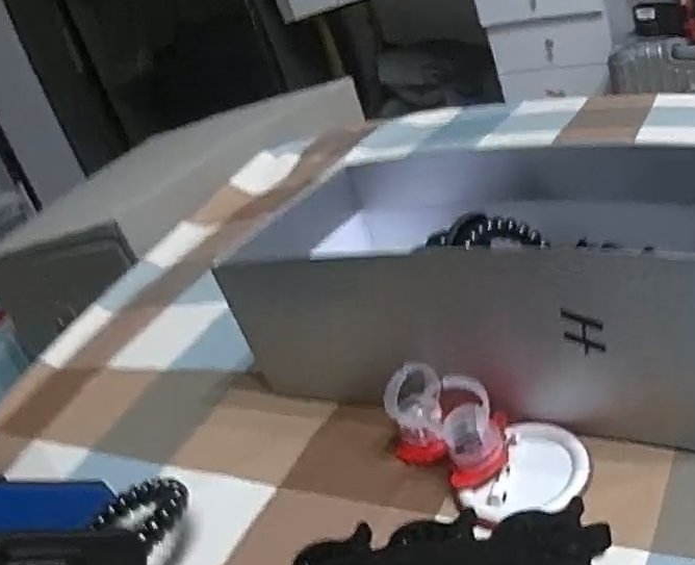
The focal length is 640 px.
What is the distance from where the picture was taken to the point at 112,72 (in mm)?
2450

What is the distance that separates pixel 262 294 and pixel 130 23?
7.912 ft

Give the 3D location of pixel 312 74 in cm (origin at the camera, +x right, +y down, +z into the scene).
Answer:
(-13.2, -73.0, 214.9)

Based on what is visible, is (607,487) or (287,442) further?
(287,442)

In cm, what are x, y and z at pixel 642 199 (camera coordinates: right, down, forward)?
(11.2, -3.8, 23.3)

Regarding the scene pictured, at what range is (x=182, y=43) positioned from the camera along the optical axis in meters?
2.179

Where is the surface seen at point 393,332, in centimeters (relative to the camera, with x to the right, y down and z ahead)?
(1.5, 1.6, 21.0)

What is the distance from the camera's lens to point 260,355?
25.9 cm

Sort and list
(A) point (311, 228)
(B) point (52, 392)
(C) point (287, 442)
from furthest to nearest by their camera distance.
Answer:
(B) point (52, 392), (A) point (311, 228), (C) point (287, 442)

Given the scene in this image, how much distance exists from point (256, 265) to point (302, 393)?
0.061 meters

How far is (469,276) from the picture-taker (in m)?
0.181

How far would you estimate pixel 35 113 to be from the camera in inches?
110.42

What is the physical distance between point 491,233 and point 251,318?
98mm

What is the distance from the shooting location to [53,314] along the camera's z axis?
0.712 metres

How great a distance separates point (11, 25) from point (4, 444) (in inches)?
115.36

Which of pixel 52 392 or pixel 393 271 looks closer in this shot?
pixel 393 271

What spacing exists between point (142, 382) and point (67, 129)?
2879 mm

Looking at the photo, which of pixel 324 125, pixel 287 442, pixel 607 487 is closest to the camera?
pixel 607 487

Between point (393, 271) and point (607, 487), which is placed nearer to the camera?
point (607, 487)

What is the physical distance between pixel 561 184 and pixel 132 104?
2556 millimetres

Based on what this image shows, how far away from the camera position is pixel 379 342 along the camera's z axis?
8.55 inches

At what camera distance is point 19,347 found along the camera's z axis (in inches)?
35.26

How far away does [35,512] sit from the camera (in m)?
0.203
